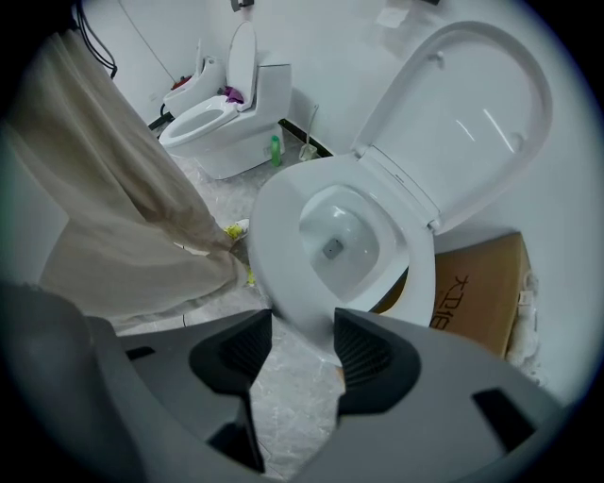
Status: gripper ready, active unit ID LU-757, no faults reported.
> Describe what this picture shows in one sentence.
A gripper's two dark fingers are in front of a white toilet with its lid up, with another toilet, a beige curtain and a brown box nearby.
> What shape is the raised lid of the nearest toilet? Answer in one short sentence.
The lid is a rounded oval.
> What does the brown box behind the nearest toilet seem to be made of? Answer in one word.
Cardboard
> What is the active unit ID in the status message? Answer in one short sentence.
The active unit ID is LU-757.
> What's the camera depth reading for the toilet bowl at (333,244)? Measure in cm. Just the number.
62.0
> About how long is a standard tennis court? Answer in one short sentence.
A standard tennis court is about 23.8 metres long.
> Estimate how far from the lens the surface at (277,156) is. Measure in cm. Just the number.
81.7
